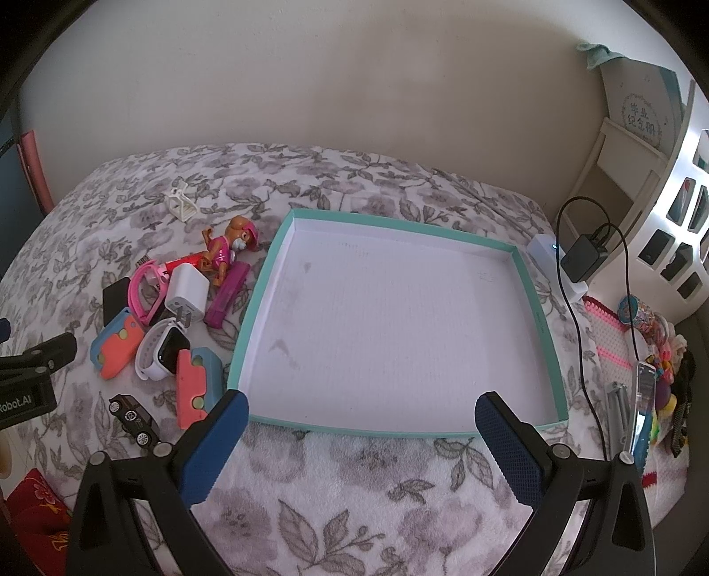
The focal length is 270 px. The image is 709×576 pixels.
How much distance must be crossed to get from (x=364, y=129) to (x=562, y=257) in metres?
0.438

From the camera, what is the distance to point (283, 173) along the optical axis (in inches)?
15.68

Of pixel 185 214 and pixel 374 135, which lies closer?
pixel 185 214

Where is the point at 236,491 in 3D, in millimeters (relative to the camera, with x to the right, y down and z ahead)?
(-91, 133, 156)

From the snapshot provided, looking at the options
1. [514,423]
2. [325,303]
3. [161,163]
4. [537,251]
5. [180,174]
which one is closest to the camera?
[514,423]

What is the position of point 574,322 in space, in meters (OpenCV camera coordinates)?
(0.293, 0.014, 0.287)

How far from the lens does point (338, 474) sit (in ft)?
0.575

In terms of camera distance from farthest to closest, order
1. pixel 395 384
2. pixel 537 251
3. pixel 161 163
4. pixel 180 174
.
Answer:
pixel 161 163 → pixel 180 174 → pixel 537 251 → pixel 395 384

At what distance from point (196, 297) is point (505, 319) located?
31.7cm

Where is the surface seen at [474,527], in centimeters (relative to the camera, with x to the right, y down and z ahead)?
(9.2, 17.1, 15.2)

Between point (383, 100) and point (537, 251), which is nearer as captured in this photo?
point (537, 251)

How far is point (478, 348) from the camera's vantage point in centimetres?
24.6

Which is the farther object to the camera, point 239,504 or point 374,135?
point 374,135

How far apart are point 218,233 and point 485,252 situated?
34.3cm

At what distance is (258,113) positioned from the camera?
0.449 metres

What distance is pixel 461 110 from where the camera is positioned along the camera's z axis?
0.399 metres

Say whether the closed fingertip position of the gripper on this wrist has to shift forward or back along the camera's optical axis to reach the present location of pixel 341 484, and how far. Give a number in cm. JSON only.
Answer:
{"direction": "forward", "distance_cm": 4.2}

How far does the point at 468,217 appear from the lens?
0.379 metres

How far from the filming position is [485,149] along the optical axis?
0.452 m

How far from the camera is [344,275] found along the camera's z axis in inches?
10.97

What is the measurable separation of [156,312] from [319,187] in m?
0.273

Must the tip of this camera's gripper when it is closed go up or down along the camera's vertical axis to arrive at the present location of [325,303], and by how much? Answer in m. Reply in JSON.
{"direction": "up", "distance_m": 0.045}

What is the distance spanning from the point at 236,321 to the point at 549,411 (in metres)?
0.315

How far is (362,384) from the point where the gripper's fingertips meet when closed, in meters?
0.089

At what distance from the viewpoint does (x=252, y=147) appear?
1.516 feet

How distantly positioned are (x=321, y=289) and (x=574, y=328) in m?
0.329

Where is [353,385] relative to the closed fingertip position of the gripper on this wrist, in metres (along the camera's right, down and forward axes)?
(-0.006, 0.022, 0.085)
